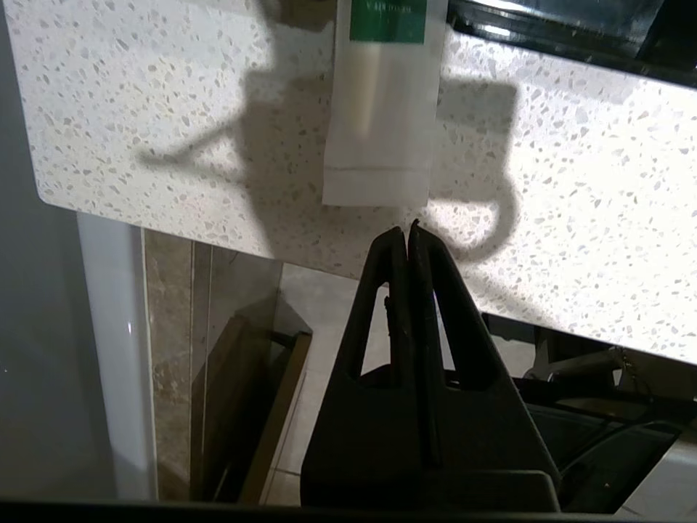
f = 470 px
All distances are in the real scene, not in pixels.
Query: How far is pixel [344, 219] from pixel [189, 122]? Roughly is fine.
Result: I'd say 0.09 m.
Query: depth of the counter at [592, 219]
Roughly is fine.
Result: Maybe 0.22 m.
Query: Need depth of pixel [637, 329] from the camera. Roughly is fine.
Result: Depth: 0.25 m.
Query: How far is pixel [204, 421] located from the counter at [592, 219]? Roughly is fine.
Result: ~0.76 m
